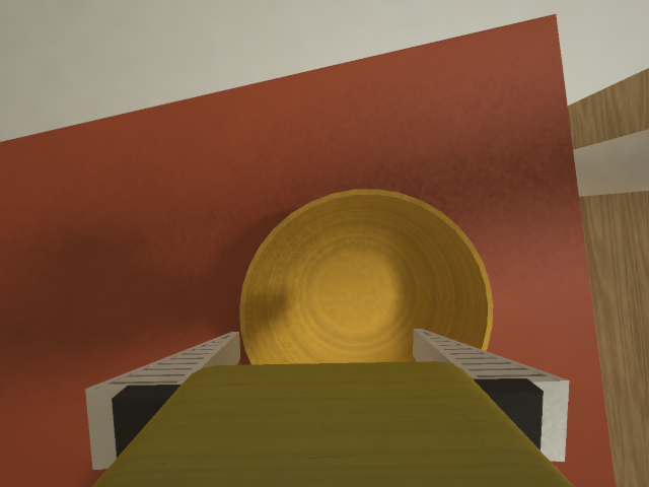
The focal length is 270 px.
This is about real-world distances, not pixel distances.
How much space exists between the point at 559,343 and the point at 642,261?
447mm

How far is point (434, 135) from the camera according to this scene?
0.20 meters

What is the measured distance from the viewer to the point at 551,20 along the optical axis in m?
0.19

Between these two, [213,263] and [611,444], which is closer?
[213,263]

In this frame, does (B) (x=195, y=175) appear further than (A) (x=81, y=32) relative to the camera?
No

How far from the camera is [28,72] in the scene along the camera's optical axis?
1.07m

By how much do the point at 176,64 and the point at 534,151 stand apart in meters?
1.30

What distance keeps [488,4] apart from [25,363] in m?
1.56

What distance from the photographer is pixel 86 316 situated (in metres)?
0.22

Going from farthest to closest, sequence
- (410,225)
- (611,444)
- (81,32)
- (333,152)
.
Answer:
(81,32), (611,444), (333,152), (410,225)

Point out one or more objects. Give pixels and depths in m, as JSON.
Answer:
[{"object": "bowl", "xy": [362, 282], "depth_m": 0.209}]

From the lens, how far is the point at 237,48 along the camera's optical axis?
3.469 feet

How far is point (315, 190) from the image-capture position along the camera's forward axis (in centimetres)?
20.7

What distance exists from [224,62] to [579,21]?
137.5 cm

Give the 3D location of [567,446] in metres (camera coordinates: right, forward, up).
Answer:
(0.201, 0.225, -0.169)

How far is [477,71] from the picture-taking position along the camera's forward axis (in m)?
0.20

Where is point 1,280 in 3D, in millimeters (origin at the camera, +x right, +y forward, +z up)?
(-257, 216, -29)

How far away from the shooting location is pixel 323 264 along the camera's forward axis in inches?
8.16
